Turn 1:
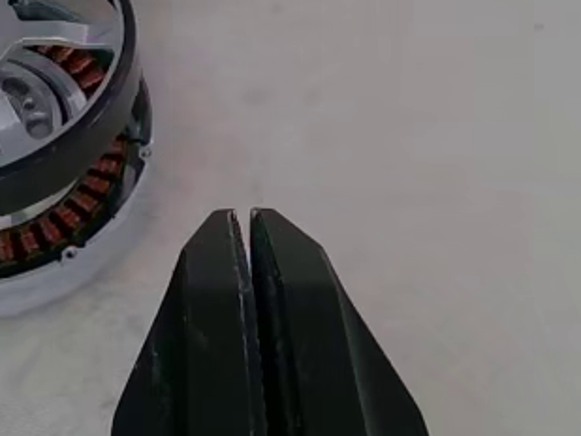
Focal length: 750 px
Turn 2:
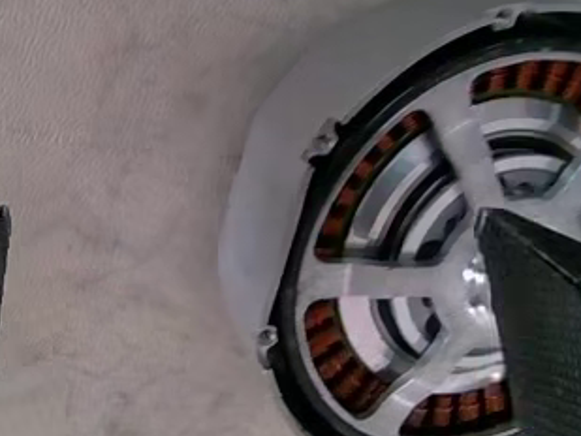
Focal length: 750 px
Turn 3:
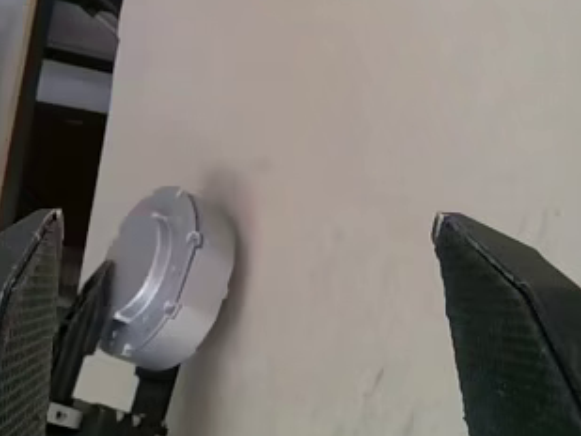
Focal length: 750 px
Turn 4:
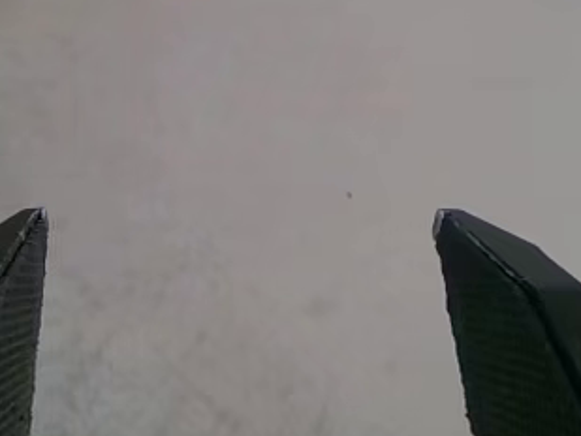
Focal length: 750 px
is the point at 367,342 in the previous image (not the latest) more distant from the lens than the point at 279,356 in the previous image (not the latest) No.
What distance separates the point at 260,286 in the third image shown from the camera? 33.2cm.
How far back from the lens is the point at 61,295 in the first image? 19.0cm.
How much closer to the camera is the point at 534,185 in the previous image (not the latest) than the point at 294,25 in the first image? 4.8cm.
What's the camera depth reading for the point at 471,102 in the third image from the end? 12.6cm.
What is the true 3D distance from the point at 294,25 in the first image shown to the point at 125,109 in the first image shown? 9.7cm.
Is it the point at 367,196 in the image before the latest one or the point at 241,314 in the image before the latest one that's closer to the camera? The point at 367,196 in the image before the latest one.
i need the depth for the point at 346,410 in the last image 18.7cm.
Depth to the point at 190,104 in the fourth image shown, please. 24.1cm.
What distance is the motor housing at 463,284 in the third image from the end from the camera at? 13.3cm.
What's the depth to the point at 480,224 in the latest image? 10.4cm.
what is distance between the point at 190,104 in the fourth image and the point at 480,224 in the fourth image 15.2cm.
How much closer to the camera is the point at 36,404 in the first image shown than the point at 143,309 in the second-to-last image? 16.3cm.
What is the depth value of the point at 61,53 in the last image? 24.7cm.
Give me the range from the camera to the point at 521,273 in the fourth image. 9.0cm.
